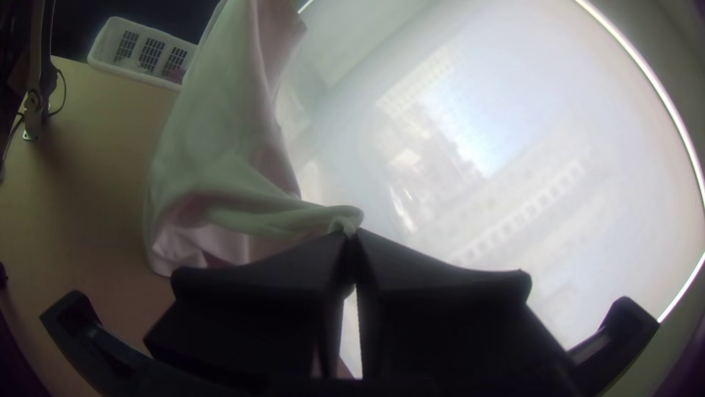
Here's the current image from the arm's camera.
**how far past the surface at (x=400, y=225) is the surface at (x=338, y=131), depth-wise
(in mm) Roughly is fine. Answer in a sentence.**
That's about 145 mm.

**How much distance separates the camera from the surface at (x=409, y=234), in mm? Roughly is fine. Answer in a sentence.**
It's roughly 689 mm from the lens.

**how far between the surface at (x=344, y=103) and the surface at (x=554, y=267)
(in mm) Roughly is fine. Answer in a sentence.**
They're about 828 mm apart.

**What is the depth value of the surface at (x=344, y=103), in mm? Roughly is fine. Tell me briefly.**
Maybe 848 mm.

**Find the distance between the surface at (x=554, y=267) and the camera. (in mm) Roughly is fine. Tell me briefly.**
460 mm.

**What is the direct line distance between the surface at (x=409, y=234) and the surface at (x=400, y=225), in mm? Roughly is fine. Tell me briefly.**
Roughly 37 mm in a straight line.

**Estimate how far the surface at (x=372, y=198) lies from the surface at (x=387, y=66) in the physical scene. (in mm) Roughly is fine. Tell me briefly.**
Close to 430 mm.

